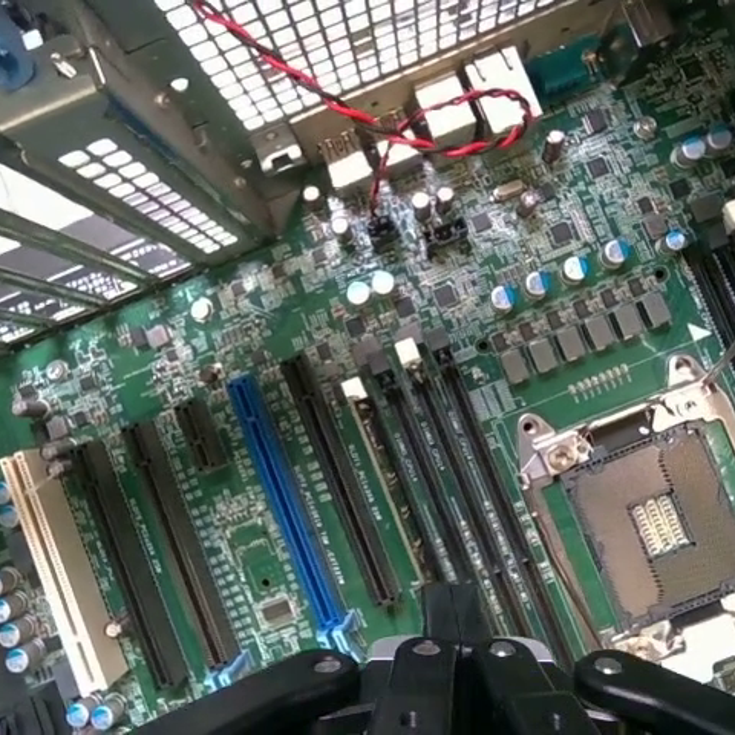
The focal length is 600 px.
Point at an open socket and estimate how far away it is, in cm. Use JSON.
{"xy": [660, 529], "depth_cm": 20.6}
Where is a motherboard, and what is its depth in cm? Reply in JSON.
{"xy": [561, 307], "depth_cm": 21.1}
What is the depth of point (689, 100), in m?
0.21
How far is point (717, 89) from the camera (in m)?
0.21
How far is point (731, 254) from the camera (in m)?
0.20
